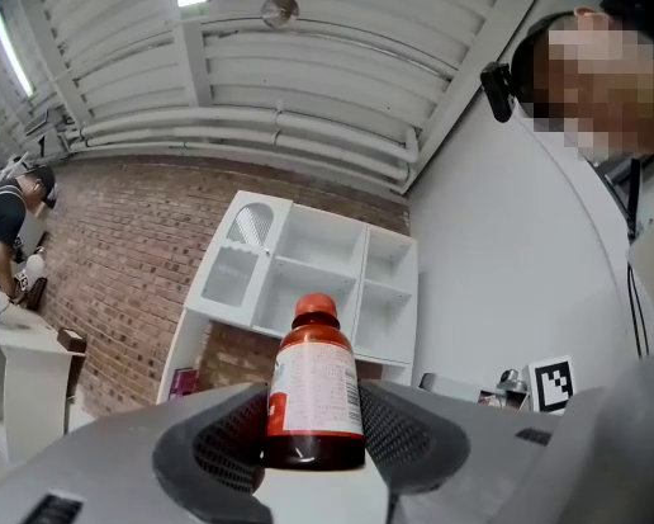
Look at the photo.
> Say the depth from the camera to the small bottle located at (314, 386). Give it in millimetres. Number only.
89
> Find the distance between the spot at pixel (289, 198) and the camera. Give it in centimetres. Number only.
139.6
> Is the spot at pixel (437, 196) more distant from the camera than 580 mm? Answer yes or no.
Yes
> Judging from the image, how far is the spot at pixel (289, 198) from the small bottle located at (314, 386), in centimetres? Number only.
144.2
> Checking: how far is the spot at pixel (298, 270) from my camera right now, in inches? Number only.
35.5
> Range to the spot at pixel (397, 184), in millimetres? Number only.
1467
